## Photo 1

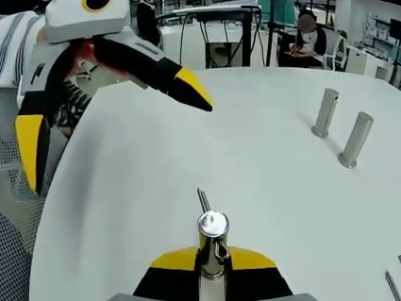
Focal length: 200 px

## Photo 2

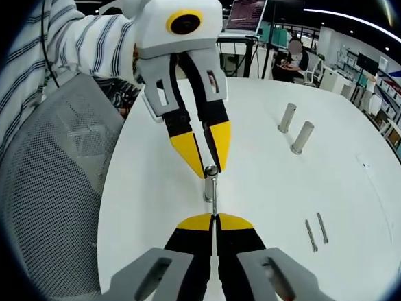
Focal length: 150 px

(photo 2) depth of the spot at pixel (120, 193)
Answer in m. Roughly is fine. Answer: 0.2 metres
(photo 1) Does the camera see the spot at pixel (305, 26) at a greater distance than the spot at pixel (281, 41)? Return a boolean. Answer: False
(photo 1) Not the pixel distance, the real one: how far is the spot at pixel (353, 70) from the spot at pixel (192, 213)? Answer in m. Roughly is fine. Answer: 3.5 metres
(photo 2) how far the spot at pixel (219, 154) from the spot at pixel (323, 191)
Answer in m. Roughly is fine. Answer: 0.2 metres
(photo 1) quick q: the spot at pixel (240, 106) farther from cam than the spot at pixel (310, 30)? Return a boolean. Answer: False
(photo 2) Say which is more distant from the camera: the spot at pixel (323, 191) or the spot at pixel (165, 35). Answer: The spot at pixel (323, 191)
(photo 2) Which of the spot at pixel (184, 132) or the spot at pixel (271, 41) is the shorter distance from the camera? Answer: The spot at pixel (184, 132)
